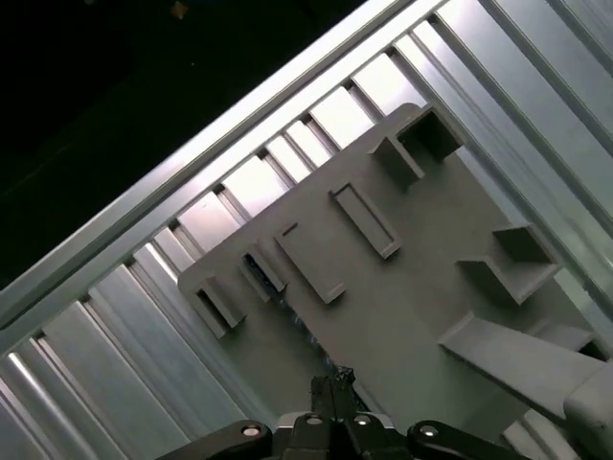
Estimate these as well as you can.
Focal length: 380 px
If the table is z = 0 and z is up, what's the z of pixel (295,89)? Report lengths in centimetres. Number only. 0
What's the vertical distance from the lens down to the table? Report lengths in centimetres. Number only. 26
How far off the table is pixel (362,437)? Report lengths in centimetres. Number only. 15
